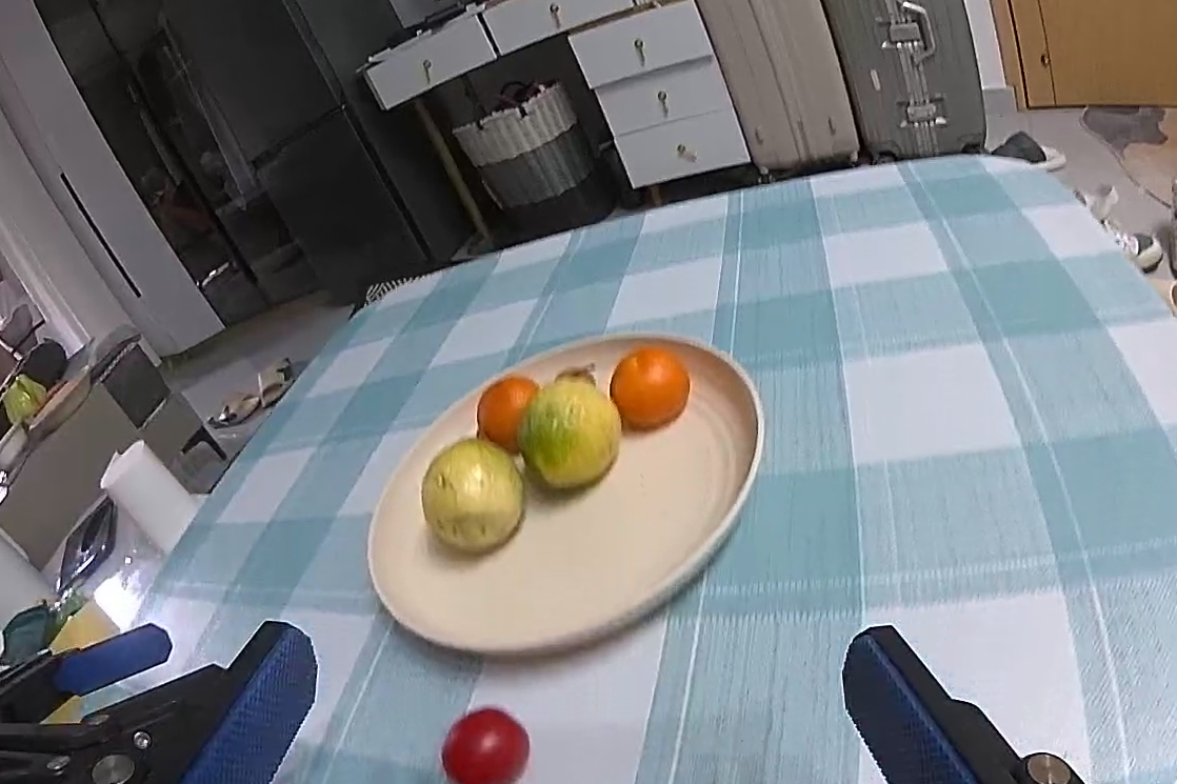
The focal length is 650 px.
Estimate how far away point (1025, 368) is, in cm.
23.8
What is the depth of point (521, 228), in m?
2.086
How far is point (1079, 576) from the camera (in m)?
0.165
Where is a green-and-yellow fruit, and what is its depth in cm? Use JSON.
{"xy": [569, 430], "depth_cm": 27.8}
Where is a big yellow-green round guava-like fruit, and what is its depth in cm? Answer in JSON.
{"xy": [474, 494], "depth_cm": 27.0}
